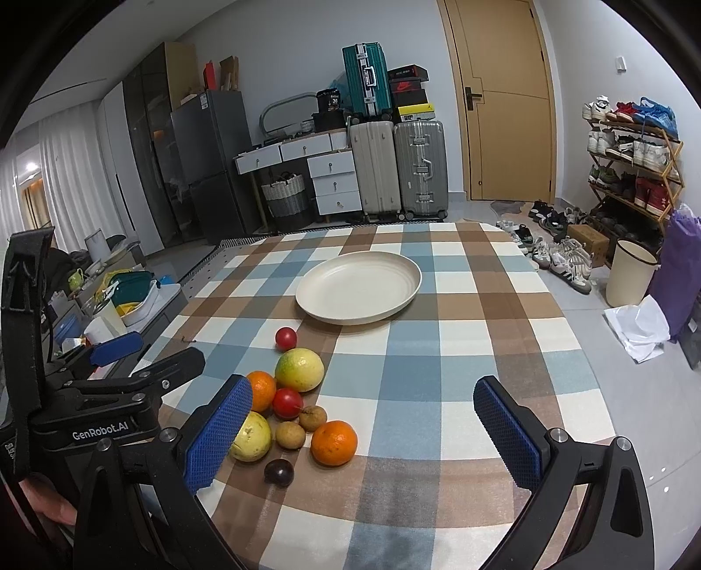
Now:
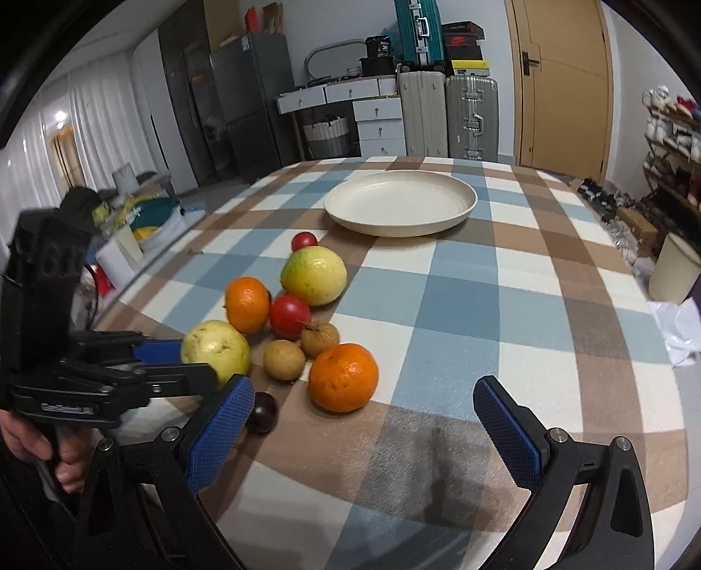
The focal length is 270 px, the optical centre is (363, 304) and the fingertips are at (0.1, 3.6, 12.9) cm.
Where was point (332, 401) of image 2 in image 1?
[329, 459]
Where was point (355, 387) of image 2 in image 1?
[344, 449]
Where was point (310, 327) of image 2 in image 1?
[306, 411]
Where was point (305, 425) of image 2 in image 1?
[312, 476]
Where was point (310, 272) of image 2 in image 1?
[298, 372]
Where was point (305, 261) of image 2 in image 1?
[292, 364]
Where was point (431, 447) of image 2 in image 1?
[400, 479]
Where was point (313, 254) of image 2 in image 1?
[297, 357]
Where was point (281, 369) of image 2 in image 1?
[290, 442]
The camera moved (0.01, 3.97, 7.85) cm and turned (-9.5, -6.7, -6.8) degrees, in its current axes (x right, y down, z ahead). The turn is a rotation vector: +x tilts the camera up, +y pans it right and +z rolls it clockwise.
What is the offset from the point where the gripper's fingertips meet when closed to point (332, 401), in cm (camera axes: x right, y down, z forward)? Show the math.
In image 1: (329, 459)
Lens distortion: too large to triangulate
Estimated depth ≈ 13.9 cm
Right of the camera ≈ -1.6 cm
Down from the camera ≈ 5.3 cm
Offset = (right, down, depth) − fingertips = (-1.6, 5.3, 13.9) − (0.1, 3.6, 12.9) = (-1.7, 1.7, 1.0) cm
If I closed now, would that point be between the fingertips? no
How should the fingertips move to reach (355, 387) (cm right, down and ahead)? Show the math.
In image 1: (344, 449)
Lens distortion: too large to triangulate
Estimated depth ≈ 13.7 cm
Right of the camera ≈ -0.4 cm
Down from the camera ≈ 4.4 cm
Offset = (right, down, depth) − fingertips = (-0.4, 4.4, 13.7) − (0.1, 3.6, 12.9) = (-0.5, 0.8, 0.8) cm
If I closed now, would that point be between the fingertips? maybe
